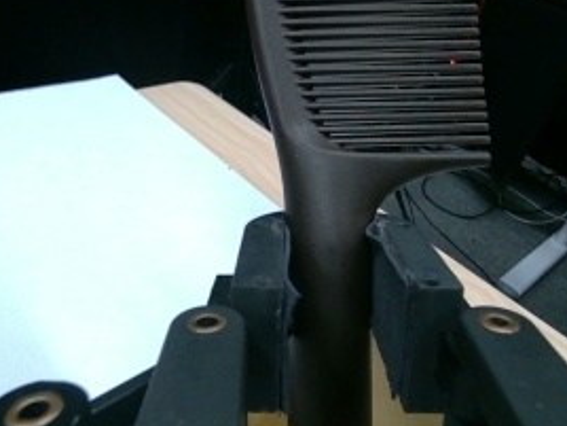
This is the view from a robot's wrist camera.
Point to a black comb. (377,66)
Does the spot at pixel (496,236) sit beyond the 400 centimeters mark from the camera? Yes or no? no
